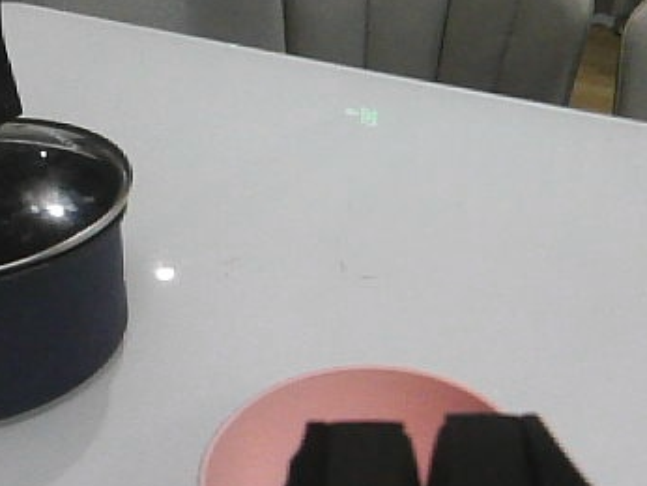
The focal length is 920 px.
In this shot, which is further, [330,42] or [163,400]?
[330,42]

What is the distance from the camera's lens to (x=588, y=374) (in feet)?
1.708

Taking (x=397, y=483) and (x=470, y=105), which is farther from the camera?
(x=470, y=105)

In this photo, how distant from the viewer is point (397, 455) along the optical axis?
103 millimetres

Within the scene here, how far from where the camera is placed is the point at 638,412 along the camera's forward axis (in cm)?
49.2

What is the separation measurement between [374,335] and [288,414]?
14.7cm

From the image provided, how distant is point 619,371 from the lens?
0.524m

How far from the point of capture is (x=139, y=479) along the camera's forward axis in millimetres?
448

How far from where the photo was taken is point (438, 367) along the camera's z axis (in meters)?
0.525

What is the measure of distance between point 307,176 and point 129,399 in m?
0.300

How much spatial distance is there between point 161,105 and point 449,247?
0.359 metres

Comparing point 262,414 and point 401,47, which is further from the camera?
point 401,47

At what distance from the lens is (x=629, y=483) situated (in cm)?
44.4

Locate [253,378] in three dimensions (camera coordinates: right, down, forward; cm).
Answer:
(-3.8, 7.5, 51.5)

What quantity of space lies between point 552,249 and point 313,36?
86.5 cm

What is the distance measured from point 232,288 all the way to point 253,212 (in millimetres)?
109

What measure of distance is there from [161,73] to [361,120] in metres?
0.231

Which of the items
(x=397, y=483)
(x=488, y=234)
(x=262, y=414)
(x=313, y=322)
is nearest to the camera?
(x=397, y=483)

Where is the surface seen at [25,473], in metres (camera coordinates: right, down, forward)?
(-0.139, 0.109, 0.451)

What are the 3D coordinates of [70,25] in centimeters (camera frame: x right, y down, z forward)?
(-28.9, -25.0, 109.0)

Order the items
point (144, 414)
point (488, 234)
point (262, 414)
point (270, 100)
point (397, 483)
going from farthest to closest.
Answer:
1. point (270, 100)
2. point (488, 234)
3. point (144, 414)
4. point (262, 414)
5. point (397, 483)

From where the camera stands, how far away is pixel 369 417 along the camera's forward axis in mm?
429

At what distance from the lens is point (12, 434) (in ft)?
1.557
